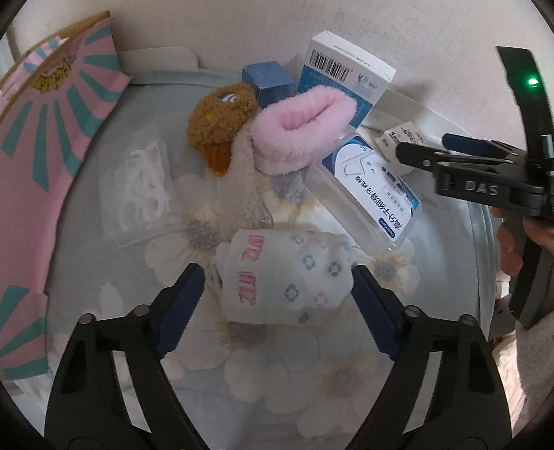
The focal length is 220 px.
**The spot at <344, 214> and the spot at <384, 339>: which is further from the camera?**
The spot at <344, 214>.

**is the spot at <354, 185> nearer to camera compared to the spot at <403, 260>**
Yes

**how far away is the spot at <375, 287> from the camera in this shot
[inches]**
It's about 3.5 inches away.

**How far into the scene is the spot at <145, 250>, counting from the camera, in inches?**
That's 5.4 inches.

